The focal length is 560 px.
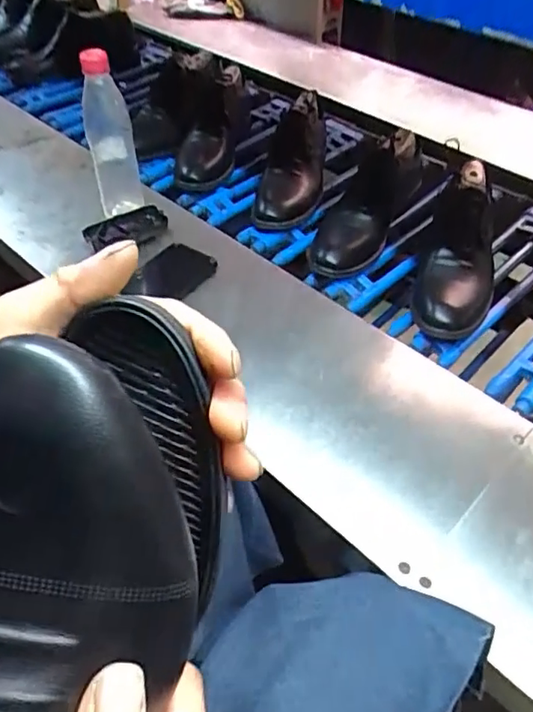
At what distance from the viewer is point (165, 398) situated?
0.24 meters

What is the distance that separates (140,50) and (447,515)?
3.788 ft

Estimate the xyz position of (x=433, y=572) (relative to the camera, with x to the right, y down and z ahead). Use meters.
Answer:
(0.143, 0.185, 0.482)

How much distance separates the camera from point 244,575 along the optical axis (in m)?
0.55

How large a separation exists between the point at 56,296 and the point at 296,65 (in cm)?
109.6

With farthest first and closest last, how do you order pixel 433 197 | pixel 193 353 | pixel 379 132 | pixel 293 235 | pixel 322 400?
pixel 379 132
pixel 433 197
pixel 293 235
pixel 322 400
pixel 193 353

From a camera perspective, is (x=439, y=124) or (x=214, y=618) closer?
(x=214, y=618)

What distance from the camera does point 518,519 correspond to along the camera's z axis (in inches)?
20.29

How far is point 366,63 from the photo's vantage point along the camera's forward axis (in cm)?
129.4

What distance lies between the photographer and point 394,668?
381 millimetres

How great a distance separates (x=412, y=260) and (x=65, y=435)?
71.0cm

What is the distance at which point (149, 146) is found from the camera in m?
1.05

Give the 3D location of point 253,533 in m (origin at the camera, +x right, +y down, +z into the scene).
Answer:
(-0.014, 0.189, 0.600)

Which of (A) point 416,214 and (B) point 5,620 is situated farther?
(A) point 416,214

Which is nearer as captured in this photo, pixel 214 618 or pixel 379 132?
pixel 214 618

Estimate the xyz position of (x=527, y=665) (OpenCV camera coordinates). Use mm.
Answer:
(200, 238, 432)

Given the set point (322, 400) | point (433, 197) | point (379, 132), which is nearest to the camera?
point (322, 400)

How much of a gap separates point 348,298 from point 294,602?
45.7 cm

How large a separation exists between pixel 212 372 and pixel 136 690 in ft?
0.38

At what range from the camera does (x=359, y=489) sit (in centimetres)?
54.2

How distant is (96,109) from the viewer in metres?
0.70

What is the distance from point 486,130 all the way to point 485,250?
493 millimetres

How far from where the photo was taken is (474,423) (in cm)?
58.8
